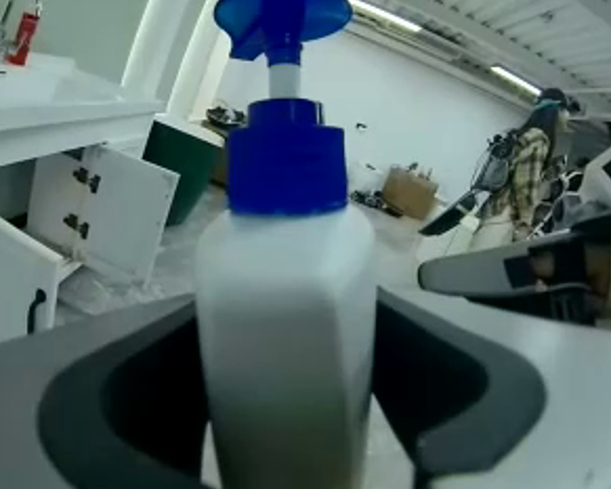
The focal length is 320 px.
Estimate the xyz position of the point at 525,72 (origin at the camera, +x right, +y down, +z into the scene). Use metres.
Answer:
(3.297, -2.252, 3.633)

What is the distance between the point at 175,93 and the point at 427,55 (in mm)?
3928

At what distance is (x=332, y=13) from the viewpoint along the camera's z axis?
80mm

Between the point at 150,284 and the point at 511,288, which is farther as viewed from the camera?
the point at 150,284

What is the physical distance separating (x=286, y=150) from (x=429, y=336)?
0.206 ft

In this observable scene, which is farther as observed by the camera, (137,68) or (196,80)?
(196,80)

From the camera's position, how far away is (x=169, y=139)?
1422 millimetres

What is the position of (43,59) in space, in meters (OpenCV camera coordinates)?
(-1.040, -0.636, 0.862)

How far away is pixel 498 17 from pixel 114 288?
4549mm

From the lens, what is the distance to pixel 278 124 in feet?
0.27

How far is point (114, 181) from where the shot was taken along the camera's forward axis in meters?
0.92

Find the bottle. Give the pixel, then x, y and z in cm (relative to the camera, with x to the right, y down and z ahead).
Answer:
[284, 372], at (-0.6, 3.6, 9.1)

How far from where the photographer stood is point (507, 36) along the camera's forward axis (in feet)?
10.57

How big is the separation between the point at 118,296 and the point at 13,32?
110.2 cm

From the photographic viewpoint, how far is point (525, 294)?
188 mm

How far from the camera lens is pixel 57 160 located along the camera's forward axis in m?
0.89

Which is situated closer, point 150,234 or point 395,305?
point 395,305

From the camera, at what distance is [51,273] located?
16.07 inches
